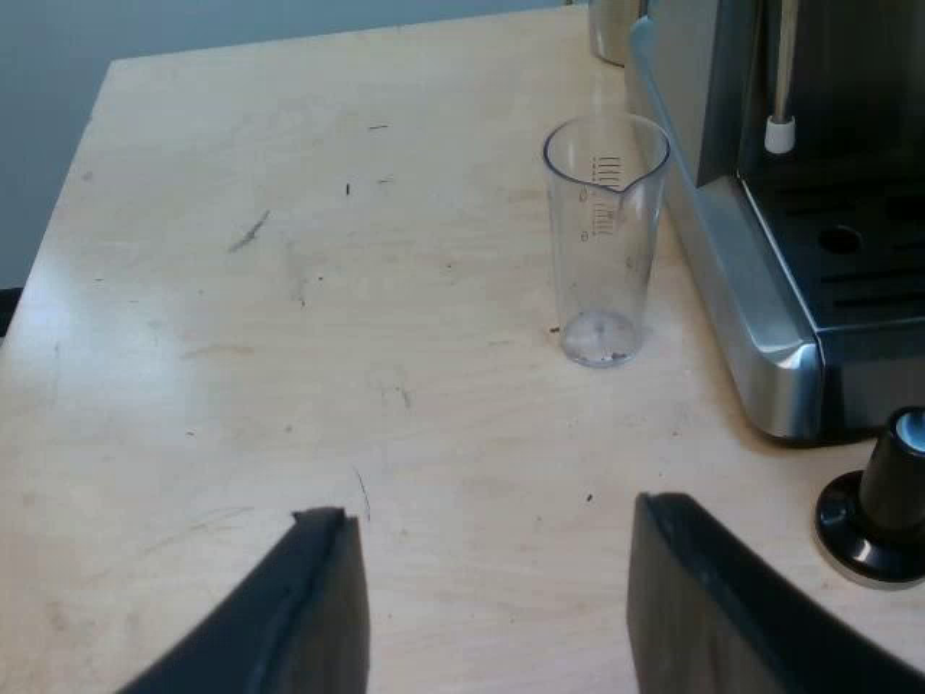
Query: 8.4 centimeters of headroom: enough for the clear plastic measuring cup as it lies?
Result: No.
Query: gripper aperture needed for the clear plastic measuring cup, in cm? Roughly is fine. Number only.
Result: 4
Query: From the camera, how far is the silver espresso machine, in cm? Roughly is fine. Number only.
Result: 42
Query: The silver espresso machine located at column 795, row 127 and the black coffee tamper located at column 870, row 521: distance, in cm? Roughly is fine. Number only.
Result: 19
